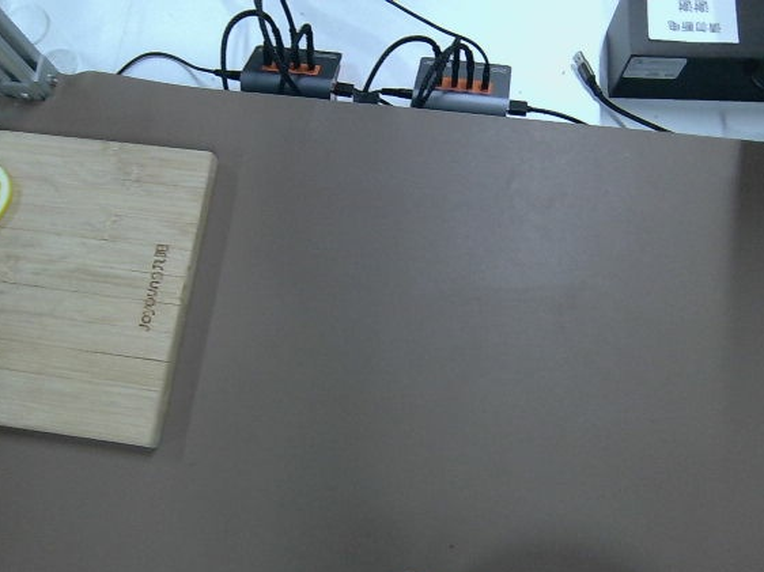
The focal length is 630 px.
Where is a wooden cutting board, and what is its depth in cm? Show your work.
Position in the image: (70, 292)
Opposite edges: (49, 431), (82, 139)
Size in pixels = √((82 − 49)² + (431 − 139)²) = 294 px
Actual size ≈ 23.9 cm
Distance = focal length × actual size / size in pixels = 630 × 23.9 / 294 = 51.2 cm
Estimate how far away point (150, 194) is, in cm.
50.6
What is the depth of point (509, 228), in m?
0.500
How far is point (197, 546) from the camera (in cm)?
45.7
